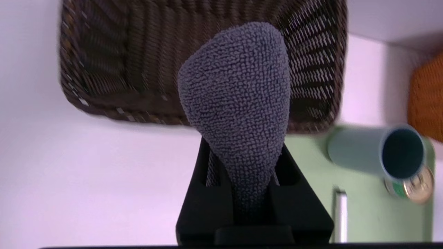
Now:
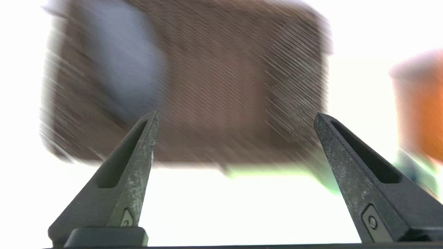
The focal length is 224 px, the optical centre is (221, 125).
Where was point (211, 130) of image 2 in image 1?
hidden
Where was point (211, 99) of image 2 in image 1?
hidden
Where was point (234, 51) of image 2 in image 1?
hidden
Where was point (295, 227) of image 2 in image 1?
hidden
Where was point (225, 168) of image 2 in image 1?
hidden
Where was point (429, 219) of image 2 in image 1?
on the gripper
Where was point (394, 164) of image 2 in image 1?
hidden
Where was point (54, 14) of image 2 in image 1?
out of view
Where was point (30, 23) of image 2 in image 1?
out of view
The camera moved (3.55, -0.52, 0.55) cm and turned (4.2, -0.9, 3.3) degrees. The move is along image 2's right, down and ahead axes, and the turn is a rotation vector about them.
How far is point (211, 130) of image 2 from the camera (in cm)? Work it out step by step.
Same point in image 1: hidden, so can't triangulate
Depth by eye ≈ 33.4 cm
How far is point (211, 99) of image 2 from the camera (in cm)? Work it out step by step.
Same point in image 1: hidden, so can't triangulate
Depth by eye ≈ 34.1 cm
